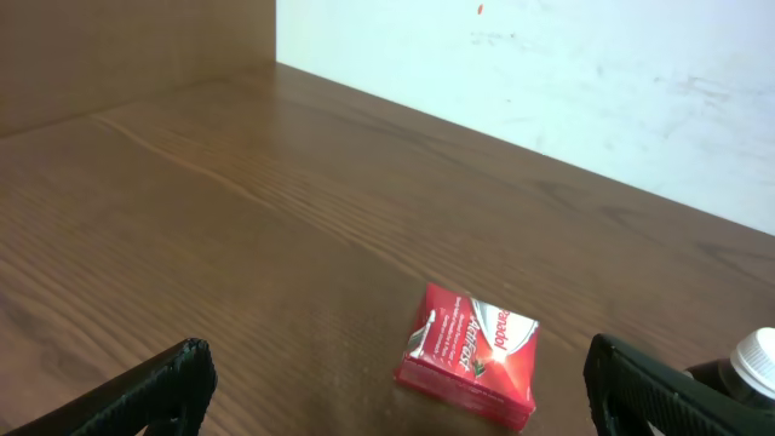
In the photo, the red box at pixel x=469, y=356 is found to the right of the gripper.
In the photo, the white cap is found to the right of the gripper.
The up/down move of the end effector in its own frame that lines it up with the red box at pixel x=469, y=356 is 115 mm down.
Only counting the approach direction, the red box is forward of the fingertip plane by 114 mm.
